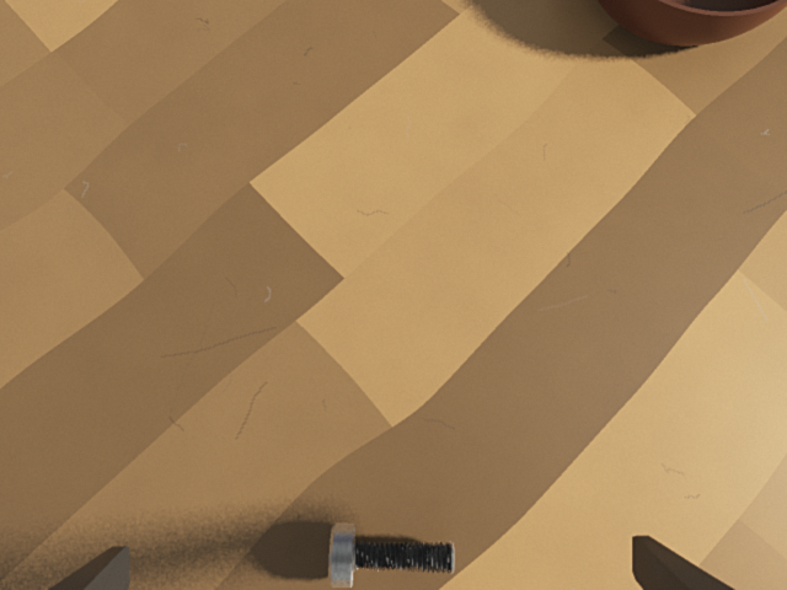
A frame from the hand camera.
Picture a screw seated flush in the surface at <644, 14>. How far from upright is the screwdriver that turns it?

82°

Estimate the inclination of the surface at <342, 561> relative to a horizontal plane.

3°

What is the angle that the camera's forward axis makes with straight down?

14°

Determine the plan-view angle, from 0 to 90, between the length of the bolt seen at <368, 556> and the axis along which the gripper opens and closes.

2°

